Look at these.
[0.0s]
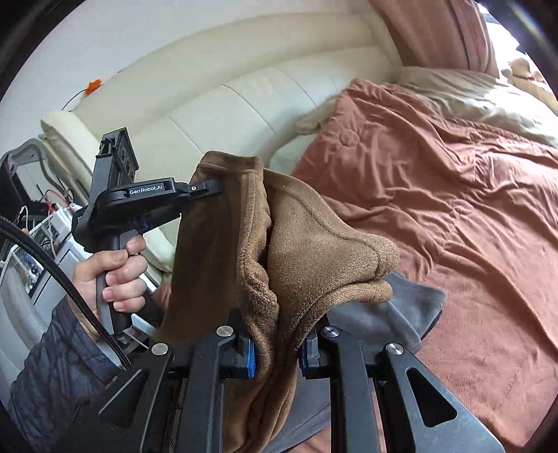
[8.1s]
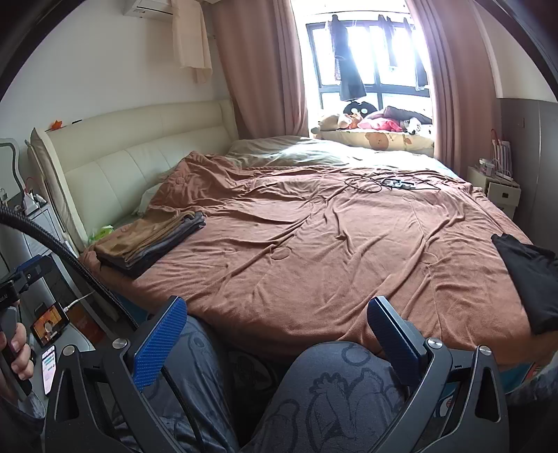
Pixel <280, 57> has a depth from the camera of 54.2 in.
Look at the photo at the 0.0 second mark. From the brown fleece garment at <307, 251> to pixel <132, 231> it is 6.4 in.
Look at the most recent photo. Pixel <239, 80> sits 60.2 in from the camera.
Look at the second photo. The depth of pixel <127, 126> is 37.2 in.
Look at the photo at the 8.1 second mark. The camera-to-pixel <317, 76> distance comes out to 66.0 in.
